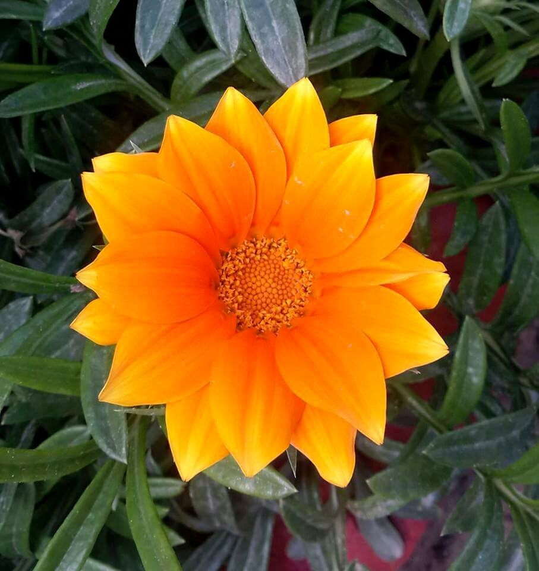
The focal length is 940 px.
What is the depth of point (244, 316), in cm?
21.1
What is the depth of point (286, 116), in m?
0.186
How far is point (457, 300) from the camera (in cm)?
25.5
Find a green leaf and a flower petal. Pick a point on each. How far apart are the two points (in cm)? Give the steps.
Green leaf: at (98, 411), depth ≈ 19.5 cm
Flower petal: at (252, 401), depth ≈ 18.5 cm
Offset across the image ≈ 3.2 cm
Depth offset = 19.5 − 18.5 = 1.0 cm
Distance = √(offset across the image² + depth offset²) = √(3.2² + 1.0²) = 3.4 cm
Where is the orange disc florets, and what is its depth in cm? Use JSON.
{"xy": [265, 284], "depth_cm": 21.4}
